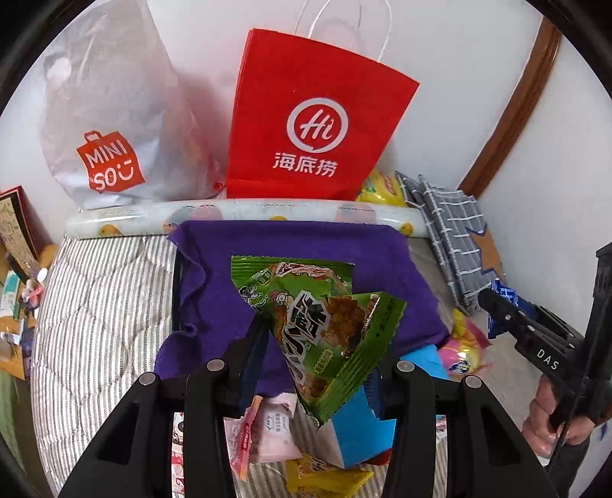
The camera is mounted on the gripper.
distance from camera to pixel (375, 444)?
15.3 centimeters
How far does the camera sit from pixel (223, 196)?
36.5 centimeters
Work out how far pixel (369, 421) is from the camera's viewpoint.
16.5 centimeters
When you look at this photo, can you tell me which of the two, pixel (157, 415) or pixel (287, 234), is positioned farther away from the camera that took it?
pixel (287, 234)
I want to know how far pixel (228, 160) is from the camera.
29.5 centimeters
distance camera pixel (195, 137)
26.7 centimeters
